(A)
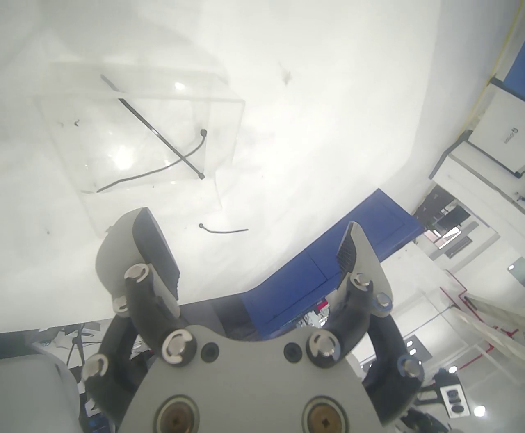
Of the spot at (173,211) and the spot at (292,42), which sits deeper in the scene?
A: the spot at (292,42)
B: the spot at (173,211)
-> B
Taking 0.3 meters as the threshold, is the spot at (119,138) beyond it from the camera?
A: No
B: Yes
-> A
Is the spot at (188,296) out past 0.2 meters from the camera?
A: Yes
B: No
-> A
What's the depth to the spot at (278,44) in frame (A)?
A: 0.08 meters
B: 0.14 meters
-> B
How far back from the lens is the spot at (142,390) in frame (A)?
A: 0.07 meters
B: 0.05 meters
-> B
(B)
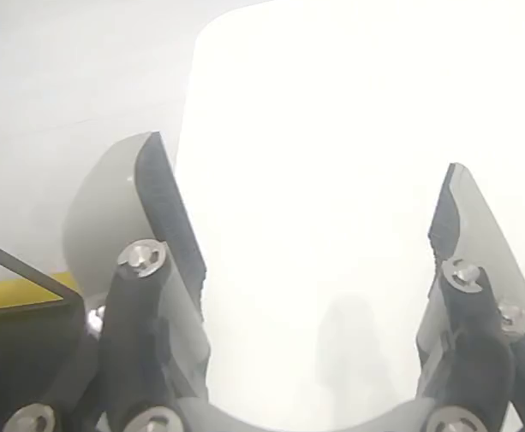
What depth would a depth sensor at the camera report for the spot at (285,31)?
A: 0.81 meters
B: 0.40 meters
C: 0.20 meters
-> B
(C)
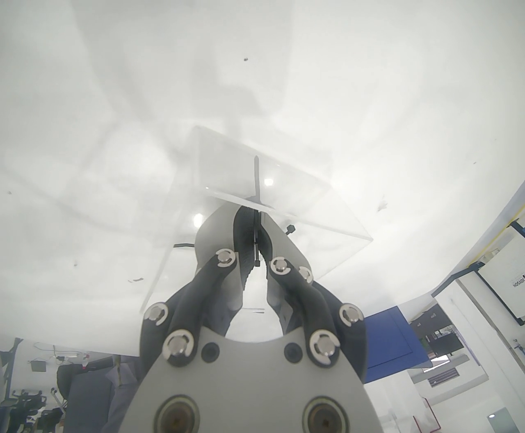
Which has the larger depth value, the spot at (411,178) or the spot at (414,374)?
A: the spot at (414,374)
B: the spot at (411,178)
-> A
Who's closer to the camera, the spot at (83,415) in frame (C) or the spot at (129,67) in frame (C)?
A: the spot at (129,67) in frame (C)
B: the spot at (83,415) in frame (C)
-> A
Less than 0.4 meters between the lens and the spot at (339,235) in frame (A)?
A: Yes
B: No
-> B
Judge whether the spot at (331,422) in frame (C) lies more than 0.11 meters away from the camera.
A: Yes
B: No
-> B
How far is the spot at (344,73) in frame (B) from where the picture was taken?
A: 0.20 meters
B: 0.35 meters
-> B
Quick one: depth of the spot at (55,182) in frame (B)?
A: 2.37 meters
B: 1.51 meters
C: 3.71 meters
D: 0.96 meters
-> B
